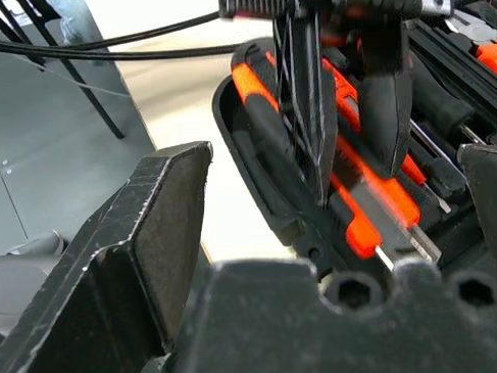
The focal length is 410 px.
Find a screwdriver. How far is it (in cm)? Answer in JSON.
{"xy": [449, 114], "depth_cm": 22.4}
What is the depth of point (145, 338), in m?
0.064
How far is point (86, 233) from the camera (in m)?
0.060
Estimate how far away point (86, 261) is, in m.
0.055
